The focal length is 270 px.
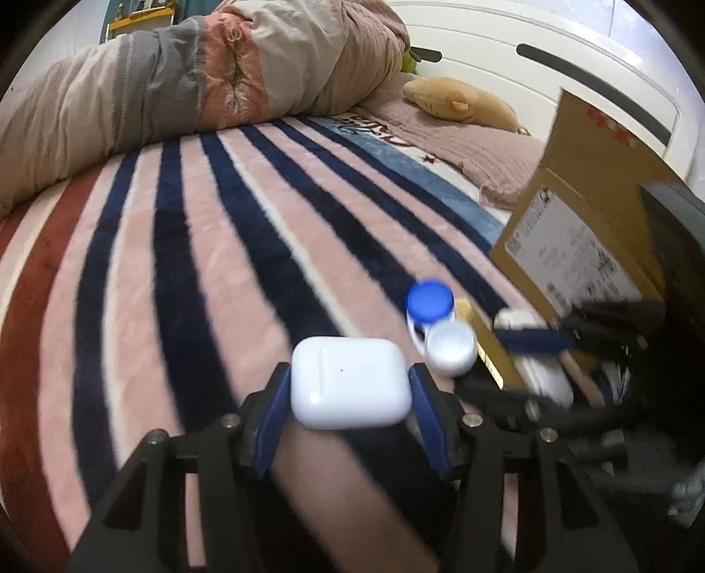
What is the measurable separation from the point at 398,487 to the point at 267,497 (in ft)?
0.188

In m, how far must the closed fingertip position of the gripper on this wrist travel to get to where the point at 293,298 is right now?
0.055

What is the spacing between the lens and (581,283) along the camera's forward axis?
0.154m

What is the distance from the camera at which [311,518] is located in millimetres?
82

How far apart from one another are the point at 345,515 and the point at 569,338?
0.150 metres

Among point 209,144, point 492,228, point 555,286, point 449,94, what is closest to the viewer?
point 555,286

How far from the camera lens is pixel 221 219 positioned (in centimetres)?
19.5

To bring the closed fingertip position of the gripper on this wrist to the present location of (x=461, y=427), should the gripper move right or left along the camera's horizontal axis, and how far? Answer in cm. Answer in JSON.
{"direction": "right", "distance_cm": 3.5}

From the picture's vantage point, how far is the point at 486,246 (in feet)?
0.815

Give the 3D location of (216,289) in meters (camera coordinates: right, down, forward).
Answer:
(-0.081, -0.005, 0.148)

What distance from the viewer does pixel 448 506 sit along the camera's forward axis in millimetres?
92

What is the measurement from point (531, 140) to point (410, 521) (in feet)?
1.932

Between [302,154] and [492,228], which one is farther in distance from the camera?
[302,154]

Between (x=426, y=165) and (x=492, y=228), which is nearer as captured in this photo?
(x=492, y=228)

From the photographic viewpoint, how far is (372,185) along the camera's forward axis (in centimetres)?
28.3

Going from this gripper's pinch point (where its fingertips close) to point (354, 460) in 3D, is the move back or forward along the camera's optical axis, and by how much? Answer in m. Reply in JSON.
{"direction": "back", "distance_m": 0.027}

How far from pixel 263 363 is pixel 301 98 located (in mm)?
514

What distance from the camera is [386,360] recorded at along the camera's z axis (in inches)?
4.62

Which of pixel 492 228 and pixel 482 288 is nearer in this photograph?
pixel 482 288

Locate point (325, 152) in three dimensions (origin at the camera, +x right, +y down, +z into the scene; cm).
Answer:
(-3.6, -20.5, 33.9)

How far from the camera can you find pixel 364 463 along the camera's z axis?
10.4 cm

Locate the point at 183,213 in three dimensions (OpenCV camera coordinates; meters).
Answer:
(-0.146, -0.074, 0.193)

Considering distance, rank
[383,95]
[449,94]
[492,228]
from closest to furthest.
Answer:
[492,228], [449,94], [383,95]

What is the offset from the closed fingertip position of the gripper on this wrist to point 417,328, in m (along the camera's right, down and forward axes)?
(0.041, -0.017, 0.029)

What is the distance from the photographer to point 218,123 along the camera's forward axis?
1.158 feet

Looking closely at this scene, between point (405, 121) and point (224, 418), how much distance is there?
22.66 inches

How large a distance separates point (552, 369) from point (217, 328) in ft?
0.676
